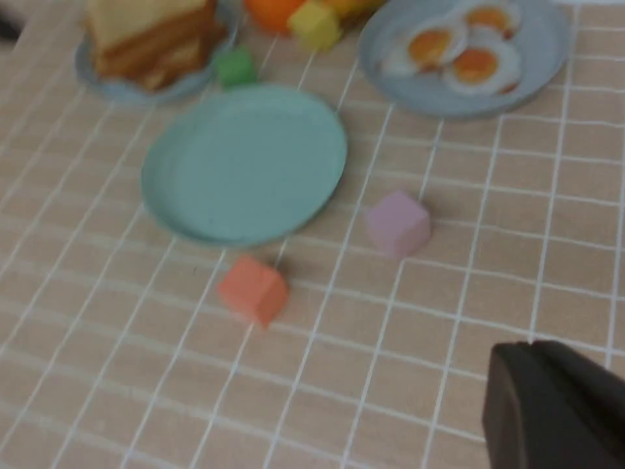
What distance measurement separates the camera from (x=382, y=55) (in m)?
0.582

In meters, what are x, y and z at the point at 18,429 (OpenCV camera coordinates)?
(-0.223, 0.148, 0.441)

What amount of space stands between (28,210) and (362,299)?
0.346 m

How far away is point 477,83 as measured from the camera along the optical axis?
0.532m

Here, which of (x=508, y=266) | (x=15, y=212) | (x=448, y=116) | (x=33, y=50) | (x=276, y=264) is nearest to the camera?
(x=508, y=266)

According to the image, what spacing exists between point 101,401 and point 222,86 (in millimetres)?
329

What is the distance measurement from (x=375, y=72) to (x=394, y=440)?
0.342m

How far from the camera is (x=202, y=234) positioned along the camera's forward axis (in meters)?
0.502

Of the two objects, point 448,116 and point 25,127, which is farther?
point 25,127

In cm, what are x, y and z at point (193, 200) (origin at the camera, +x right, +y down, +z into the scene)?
(-10.7, -3.0, 52.7)

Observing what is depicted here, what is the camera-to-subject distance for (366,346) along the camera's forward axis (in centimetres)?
42.5

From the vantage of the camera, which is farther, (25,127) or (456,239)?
(25,127)

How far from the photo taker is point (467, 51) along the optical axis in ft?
1.799

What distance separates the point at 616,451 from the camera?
83 mm

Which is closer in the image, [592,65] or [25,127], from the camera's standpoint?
[592,65]

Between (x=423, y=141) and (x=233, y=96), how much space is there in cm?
19.1

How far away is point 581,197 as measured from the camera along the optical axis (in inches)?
18.15

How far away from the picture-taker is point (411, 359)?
41.4 cm

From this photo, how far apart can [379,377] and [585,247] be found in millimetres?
178

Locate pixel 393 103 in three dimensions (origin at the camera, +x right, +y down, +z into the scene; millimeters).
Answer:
(74, -121, 549)

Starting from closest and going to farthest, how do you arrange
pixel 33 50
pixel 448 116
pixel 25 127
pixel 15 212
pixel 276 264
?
pixel 276 264 < pixel 448 116 < pixel 15 212 < pixel 25 127 < pixel 33 50

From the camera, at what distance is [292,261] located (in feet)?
1.567
